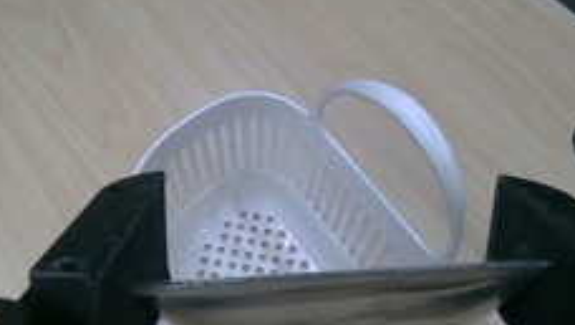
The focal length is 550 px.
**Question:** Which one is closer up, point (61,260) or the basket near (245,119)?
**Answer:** Point (61,260)

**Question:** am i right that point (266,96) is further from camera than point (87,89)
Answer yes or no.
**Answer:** No

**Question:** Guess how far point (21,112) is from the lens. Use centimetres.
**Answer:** 37.5cm

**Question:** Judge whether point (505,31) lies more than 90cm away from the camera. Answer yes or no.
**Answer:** No

